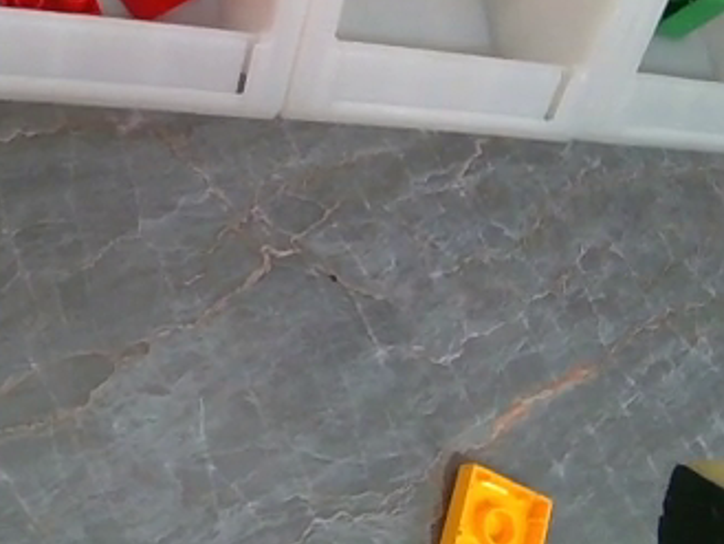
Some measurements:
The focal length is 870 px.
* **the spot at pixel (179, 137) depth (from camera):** 0.30 metres
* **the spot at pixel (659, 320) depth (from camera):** 0.37 metres
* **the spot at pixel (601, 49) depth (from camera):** 0.31 metres
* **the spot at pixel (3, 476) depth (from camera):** 0.25 metres
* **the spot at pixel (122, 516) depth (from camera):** 0.26 metres
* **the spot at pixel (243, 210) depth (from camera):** 0.31 metres
